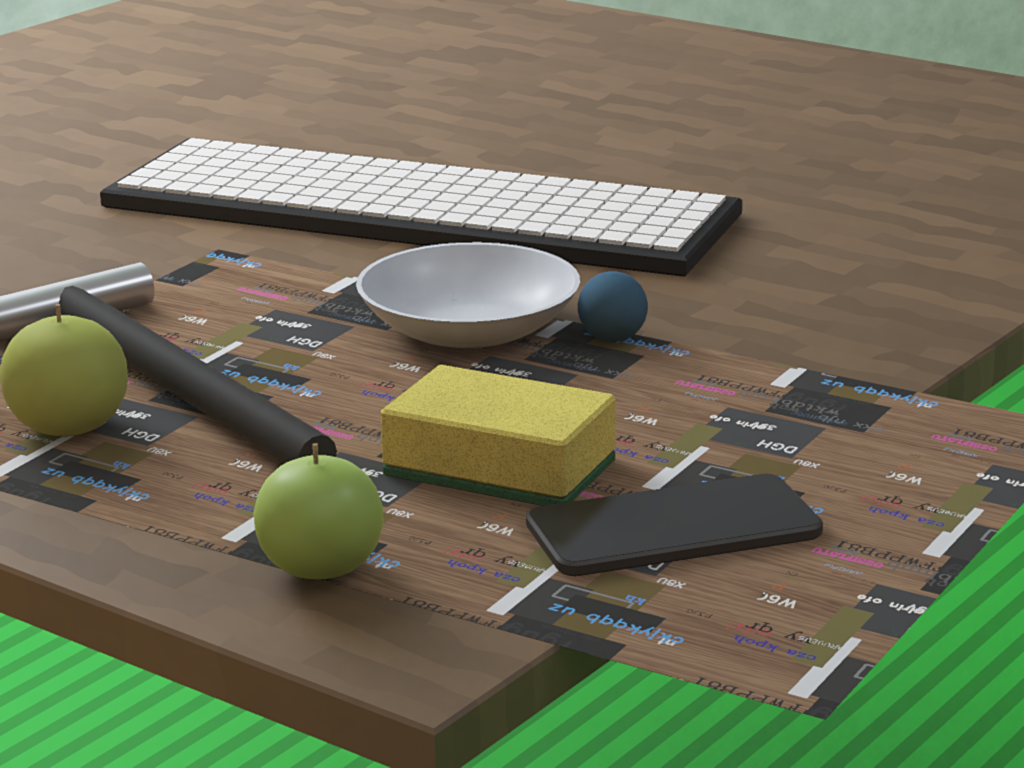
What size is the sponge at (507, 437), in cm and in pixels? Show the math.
True span ≈ 12.9 cm
Endpoints: (381, 416), (615, 456)
Span in pixels = √((615 - 381)² + (456 - 416)²) = 237 px
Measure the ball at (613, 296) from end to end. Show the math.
True span ≈ 4.2 cm
Endpoints: (613, 271), (613, 341)
Span in pixels = 341 - 271 = 70 px
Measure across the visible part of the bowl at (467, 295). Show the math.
True span ≈ 13.1 cm
Endpoints: (361, 295), (572, 295)
Span in pixels = 572 - 361 = 211 px
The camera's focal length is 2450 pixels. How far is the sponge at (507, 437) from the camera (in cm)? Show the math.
Depth = focal length × true span / span in pixels = 2450 × 12.9 / 237 = 133.4 cm
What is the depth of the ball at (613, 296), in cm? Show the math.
Depth = focal length × true span / span in pixels = 2450 × 4.2 / 70 = 147.0 cm
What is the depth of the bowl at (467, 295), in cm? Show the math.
Depth = focal length × true span / span in pixels = 2450 × 13.1 / 211 = 152.1 cm
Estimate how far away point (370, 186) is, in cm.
172.5
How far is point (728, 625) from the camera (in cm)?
116.4
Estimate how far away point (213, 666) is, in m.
1.157
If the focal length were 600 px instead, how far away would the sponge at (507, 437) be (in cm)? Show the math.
Depth = focal length × true span / span in pixels = 600 × 12.9 / 237 = 32.7 cm
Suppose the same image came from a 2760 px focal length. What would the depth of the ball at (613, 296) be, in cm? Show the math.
Depth = focal length × true span / span in pixels = 2760 × 4.2 / 70 = 165.6 cm
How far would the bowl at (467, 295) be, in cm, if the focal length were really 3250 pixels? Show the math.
Depth = focal length × true span / span in pixels = 3250 × 13.1 / 211 = 201.8 cm
